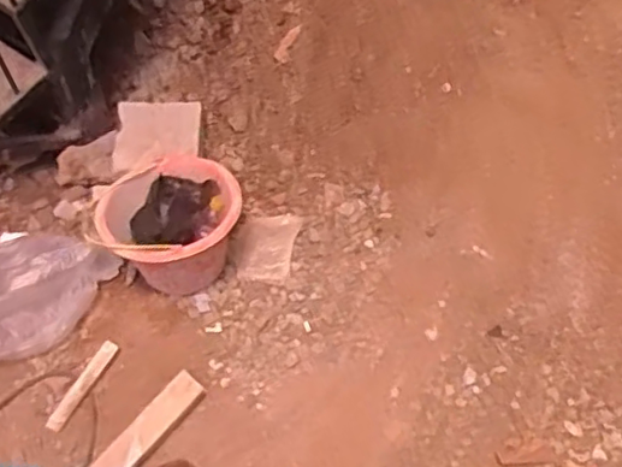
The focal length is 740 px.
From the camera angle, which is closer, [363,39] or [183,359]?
[183,359]

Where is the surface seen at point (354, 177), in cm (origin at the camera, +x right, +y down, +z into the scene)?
(10.8, -14.0, 186.4)

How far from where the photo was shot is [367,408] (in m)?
1.517

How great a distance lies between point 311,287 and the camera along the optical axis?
5.552ft

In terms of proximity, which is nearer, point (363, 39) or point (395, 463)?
point (395, 463)

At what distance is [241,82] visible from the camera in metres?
2.008

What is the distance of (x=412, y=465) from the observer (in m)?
1.462

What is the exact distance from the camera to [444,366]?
158.3 cm

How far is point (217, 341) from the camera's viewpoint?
1.612 m

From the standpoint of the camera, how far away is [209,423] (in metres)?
1.493

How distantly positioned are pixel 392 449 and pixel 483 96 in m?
0.957

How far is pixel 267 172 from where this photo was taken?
189.7 cm

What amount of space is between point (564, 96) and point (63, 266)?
1326 millimetres

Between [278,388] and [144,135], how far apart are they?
76.0cm

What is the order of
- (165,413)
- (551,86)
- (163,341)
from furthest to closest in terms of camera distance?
(551,86) → (163,341) → (165,413)

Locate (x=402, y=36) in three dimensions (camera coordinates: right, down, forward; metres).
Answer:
(0.246, -0.529, 2.010)

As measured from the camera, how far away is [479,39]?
204.0cm

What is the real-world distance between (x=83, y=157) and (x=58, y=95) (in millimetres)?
193

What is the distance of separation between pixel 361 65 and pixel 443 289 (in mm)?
666

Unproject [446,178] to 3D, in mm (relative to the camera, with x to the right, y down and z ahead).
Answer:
(332, -134, 1827)

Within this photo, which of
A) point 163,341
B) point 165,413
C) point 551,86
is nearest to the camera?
point 165,413

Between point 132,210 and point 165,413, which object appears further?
point 132,210

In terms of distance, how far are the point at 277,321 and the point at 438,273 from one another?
385mm
